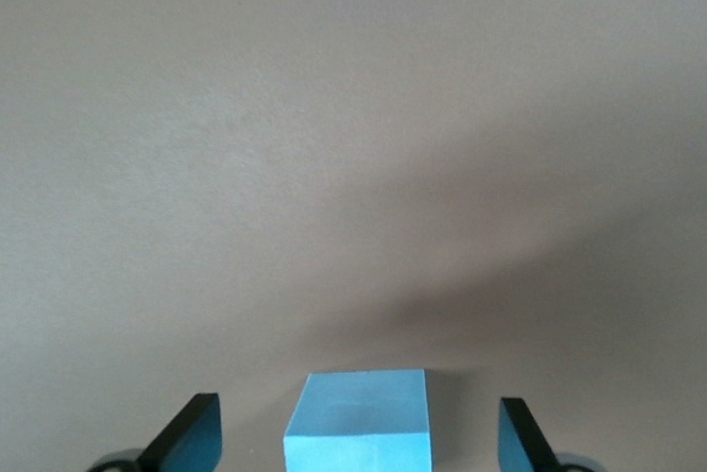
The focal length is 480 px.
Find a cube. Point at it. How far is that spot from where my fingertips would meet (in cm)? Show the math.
Where the fingertips would meet: at (364, 406), depth ≈ 16.4 cm
Cube: at (359, 450), depth ≈ 19.2 cm
Forward = object depth − fingertip depth = 19.2 − 16.4 = 2.8 cm
Right of the fingertips ≈ -0.4 cm
Down from the fingertips ≈ 2.8 cm
Distance = √(forward² + right² + down²) = √(2.8² + (-0.4)² + 2.8²) = 4.0 cm
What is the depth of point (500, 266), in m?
0.242
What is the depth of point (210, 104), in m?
0.231
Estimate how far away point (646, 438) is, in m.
0.256
